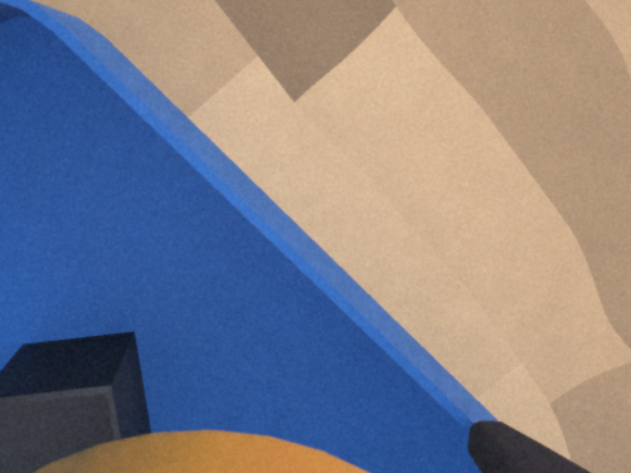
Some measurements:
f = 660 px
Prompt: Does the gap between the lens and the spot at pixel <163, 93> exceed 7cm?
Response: yes

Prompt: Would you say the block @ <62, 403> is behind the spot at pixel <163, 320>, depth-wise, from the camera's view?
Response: no

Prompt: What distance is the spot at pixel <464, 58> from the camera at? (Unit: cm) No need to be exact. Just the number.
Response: 16

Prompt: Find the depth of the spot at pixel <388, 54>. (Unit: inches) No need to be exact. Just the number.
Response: 6

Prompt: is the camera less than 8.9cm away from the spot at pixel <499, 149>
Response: no

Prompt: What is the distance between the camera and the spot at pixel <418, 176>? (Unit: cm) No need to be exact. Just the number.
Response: 17

